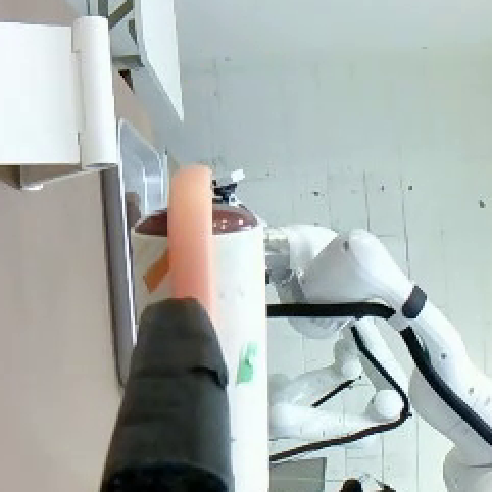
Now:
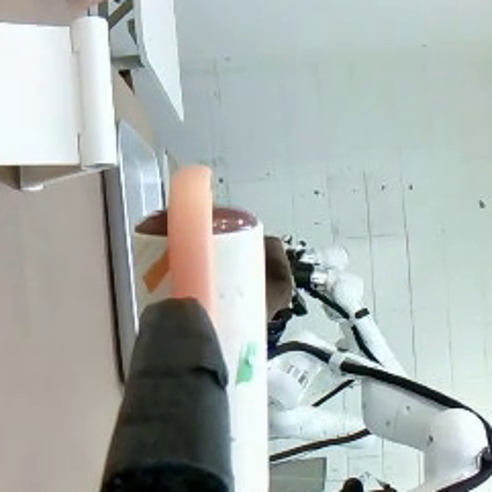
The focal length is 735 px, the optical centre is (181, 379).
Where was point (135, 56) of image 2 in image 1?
[135, 55]
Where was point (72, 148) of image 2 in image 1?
[72, 147]
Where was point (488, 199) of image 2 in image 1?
[488, 199]
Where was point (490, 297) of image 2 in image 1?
[490, 297]
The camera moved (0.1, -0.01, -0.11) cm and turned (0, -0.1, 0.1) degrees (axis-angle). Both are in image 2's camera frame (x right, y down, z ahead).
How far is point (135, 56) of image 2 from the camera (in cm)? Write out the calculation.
Match in image 1: (135, 55)
Lens distortion: too large to triangulate
Depth ≈ 141.7 cm
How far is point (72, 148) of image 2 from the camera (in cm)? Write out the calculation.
Match in image 1: (72, 147)
Lens distortion: too large to triangulate
Depth ≈ 48.8 cm
